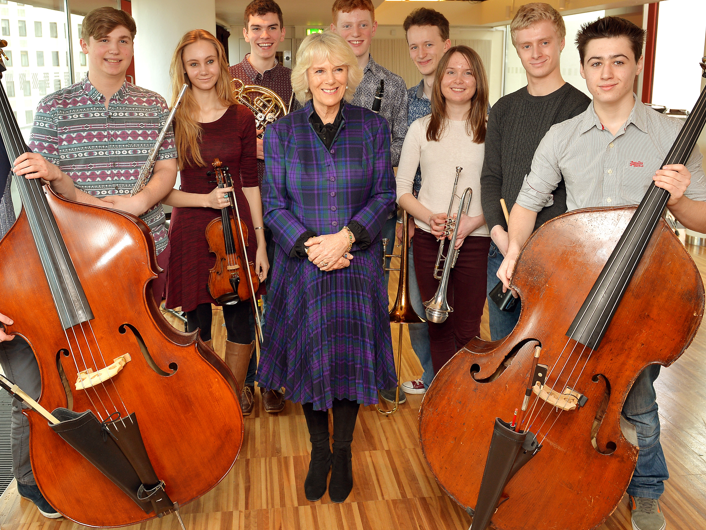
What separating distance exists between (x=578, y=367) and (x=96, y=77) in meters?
2.01

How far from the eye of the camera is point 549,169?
226 cm

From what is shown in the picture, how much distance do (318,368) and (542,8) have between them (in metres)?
1.64

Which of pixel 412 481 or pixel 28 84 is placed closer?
pixel 412 481

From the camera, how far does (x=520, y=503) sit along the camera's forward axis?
201 cm

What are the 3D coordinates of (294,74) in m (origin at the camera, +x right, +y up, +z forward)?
(-0.22, 0.71, 2.35)

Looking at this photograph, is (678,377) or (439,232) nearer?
(439,232)

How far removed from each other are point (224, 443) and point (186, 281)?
2.99ft

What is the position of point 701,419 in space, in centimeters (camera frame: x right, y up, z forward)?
(172, -76, 324)

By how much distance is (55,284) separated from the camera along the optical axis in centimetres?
187

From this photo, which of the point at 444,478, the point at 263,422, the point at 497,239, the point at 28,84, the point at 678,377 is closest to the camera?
the point at 444,478

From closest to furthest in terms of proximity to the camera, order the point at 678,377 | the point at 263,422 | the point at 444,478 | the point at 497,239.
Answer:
the point at 444,478 → the point at 497,239 → the point at 263,422 → the point at 678,377

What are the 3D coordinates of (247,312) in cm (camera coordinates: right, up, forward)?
(-49, -22, 295)

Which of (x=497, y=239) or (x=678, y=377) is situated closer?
(x=497, y=239)

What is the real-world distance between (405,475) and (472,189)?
1.24 m

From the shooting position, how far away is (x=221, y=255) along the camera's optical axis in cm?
273

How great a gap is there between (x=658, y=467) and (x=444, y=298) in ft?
3.25

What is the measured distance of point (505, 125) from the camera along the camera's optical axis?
2581 millimetres

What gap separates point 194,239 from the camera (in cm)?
275

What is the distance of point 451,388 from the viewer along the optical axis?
2.07 m

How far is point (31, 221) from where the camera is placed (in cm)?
189

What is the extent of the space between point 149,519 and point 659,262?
73.9 inches

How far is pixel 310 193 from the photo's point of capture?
2347 mm
